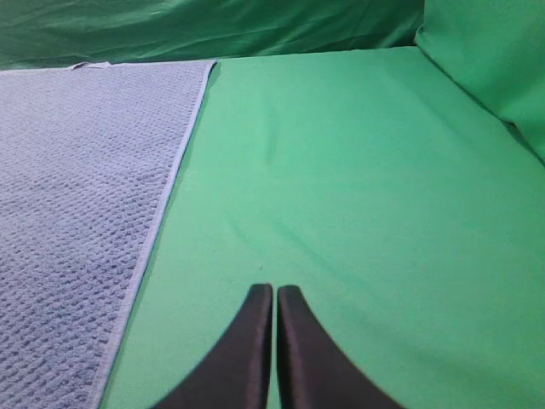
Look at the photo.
* **the spot at pixel (161, 143) or the towel @ (77, 197) in front:** The towel @ (77, 197)
* **the spot at pixel (502, 291) or the spot at pixel (253, 108) in front:** The spot at pixel (502, 291)
* **the spot at pixel (16, 100) or the spot at pixel (39, 240) in front:** The spot at pixel (39, 240)
* **the spot at pixel (449, 20) or the spot at pixel (514, 37) in front:** The spot at pixel (514, 37)
